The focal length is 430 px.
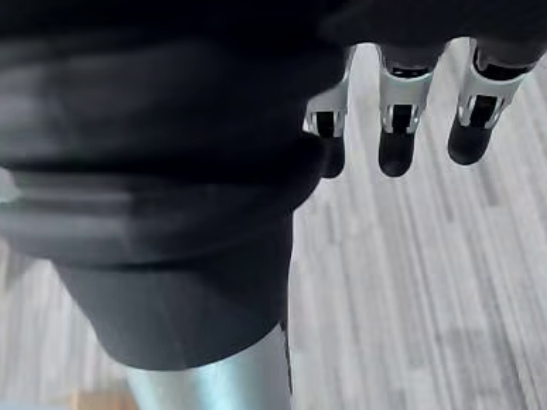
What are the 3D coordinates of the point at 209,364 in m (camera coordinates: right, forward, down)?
(-0.010, 0.065, 0.024)

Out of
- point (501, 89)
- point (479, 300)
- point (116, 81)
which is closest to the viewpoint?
point (116, 81)

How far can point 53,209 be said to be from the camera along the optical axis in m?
0.06

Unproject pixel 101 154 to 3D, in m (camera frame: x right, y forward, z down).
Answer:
(-0.020, 0.056, -0.006)

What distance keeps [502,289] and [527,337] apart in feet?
0.25

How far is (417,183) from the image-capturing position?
72.9cm

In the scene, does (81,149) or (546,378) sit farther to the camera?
(546,378)

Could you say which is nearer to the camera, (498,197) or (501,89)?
(501,89)

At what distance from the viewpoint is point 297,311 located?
84.3 cm

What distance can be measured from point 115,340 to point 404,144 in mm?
130

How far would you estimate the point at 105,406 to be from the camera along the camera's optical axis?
44.53 inches

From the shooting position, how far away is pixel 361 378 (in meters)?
0.69

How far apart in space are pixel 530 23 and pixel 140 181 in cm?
6.9

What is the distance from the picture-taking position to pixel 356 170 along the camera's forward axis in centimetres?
83.9

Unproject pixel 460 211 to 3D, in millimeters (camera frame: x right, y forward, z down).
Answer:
(297, 654, 8)

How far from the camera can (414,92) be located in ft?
0.44

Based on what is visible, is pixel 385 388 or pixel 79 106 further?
pixel 385 388

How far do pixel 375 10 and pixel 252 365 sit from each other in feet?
0.19

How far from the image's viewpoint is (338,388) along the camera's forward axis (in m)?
0.71

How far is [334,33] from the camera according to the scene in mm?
64

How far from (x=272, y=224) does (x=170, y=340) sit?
23 millimetres

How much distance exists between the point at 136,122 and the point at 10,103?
0.53 inches

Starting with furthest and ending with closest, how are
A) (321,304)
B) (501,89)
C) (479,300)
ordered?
(321,304)
(479,300)
(501,89)
